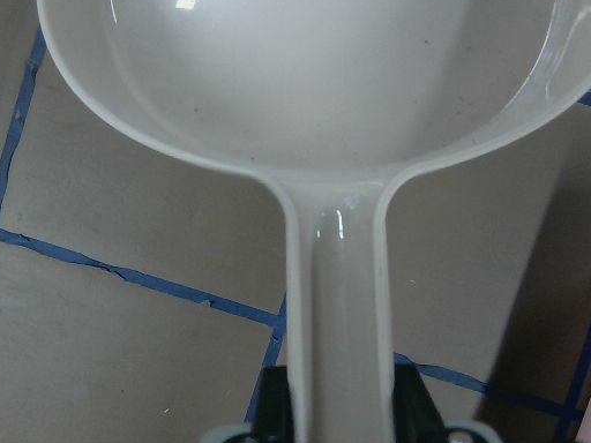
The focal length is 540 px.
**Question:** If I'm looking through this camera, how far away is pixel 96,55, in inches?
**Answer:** 8.2in

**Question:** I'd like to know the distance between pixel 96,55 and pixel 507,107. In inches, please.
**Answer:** 6.6in

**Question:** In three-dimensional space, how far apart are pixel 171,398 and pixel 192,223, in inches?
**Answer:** 5.5in

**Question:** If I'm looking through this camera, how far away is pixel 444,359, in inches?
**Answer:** 16.7in

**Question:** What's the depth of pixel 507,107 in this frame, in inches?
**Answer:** 8.8in

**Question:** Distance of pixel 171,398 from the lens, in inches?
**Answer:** 16.7in

